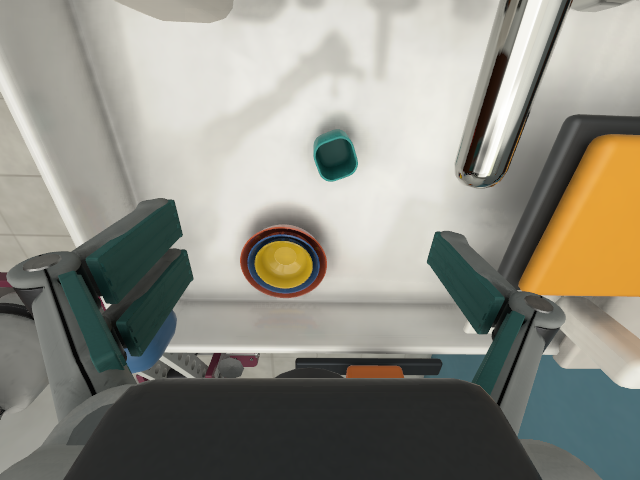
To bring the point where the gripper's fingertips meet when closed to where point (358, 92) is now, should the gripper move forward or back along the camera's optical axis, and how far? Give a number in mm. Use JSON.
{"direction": "forward", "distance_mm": 248}

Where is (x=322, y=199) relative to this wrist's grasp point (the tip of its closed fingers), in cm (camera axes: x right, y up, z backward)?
(0.9, 7.1, -32.7)

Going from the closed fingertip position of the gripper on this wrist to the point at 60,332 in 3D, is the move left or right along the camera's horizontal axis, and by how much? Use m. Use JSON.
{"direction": "left", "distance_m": 0.050}

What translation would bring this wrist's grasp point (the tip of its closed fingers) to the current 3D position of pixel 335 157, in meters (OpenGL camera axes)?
(0.029, 0.132, -0.290)

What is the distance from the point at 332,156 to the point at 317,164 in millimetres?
71

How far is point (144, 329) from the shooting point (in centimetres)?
10.0

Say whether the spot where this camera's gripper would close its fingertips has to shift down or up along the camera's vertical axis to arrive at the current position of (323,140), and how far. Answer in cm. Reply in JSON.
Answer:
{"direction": "up", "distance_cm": 13.3}

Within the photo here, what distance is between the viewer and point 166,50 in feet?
1.157

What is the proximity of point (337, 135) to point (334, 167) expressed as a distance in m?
0.074

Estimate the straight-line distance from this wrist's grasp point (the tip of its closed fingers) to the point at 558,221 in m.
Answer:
0.323

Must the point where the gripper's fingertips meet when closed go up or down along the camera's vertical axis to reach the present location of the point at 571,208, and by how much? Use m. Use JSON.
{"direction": "up", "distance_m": 0.036}

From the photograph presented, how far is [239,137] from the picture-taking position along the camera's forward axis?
0.408m

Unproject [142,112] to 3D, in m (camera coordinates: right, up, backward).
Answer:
(-0.257, 0.185, -0.388)

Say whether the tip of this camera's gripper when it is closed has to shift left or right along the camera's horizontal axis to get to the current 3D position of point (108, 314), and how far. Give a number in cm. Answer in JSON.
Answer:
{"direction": "left", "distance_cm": 6.9}

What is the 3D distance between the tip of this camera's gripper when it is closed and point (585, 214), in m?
0.331

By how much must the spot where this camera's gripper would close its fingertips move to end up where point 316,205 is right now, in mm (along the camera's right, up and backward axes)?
(-1, 62, -332)

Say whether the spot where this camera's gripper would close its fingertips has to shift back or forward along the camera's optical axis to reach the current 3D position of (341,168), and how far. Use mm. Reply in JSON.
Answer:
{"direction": "forward", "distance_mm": 270}

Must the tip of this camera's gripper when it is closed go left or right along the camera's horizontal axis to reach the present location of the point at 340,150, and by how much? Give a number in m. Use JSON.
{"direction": "right", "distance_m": 0.037}

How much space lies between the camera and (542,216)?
12.69 inches

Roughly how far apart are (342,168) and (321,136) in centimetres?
5.5
